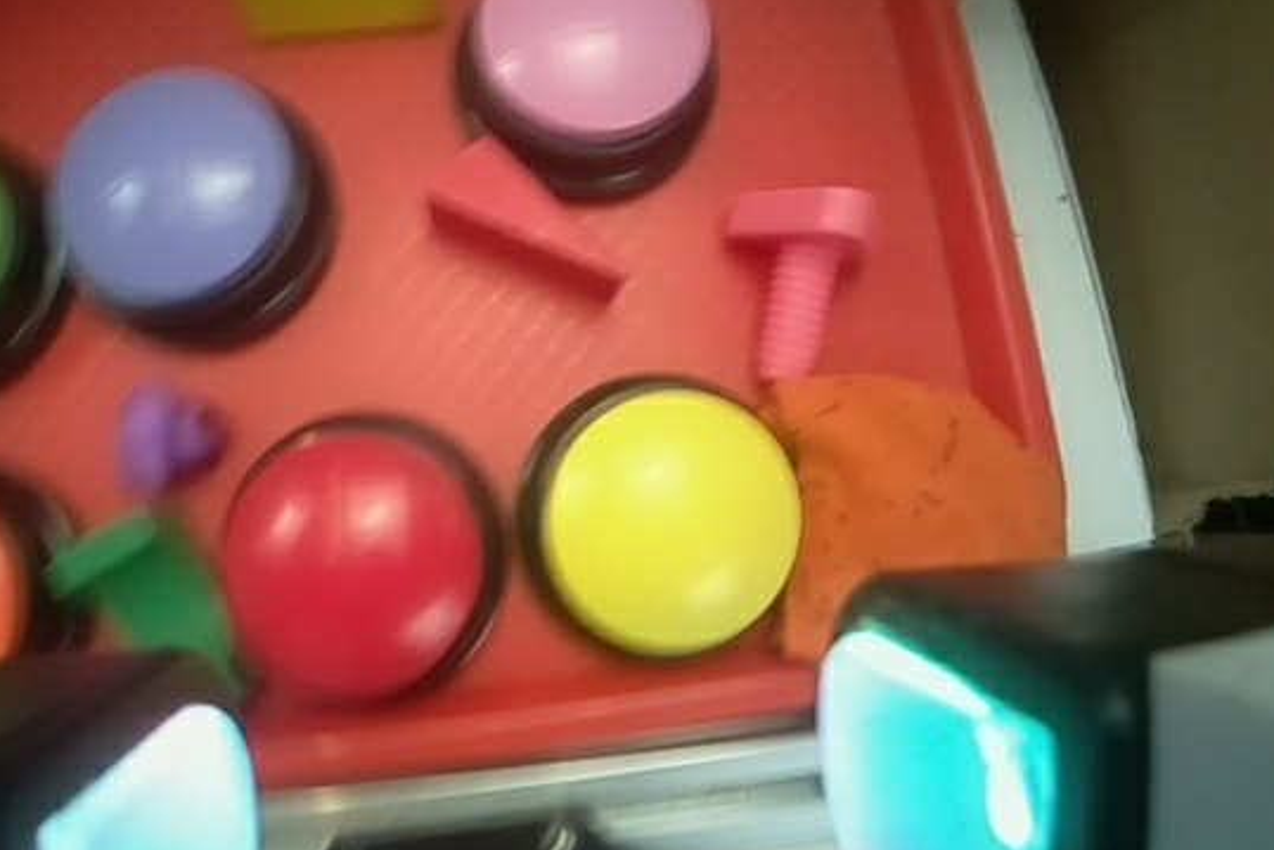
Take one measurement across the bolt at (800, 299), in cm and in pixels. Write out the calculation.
Physical span ≈ 6.2 cm
Edges: (800, 190), (800, 375)
Apparent span = 375 - 190 = 185 px
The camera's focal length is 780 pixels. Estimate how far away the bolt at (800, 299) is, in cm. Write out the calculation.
Depth = focal length × physical span / apparent span = 780 × 6.2 / 185 = 26.1 cm
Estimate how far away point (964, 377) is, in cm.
27.1
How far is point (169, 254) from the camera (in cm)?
23.6
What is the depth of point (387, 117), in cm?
27.8
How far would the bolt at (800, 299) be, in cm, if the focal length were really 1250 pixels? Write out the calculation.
Depth = focal length × physical span / apparent span = 1250 × 6.2 / 185 = 41.9 cm
